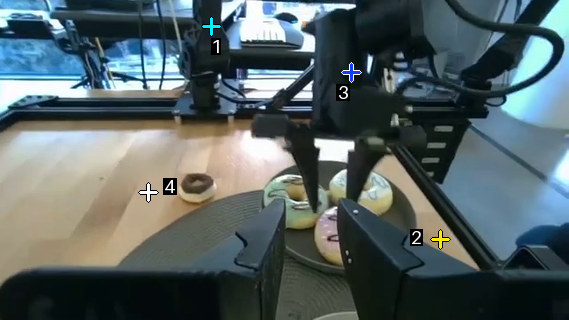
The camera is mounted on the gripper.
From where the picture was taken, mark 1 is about 50.9 centimetres away.
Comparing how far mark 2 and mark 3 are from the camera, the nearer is mark 3.
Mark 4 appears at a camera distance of 41.1 centimetres.
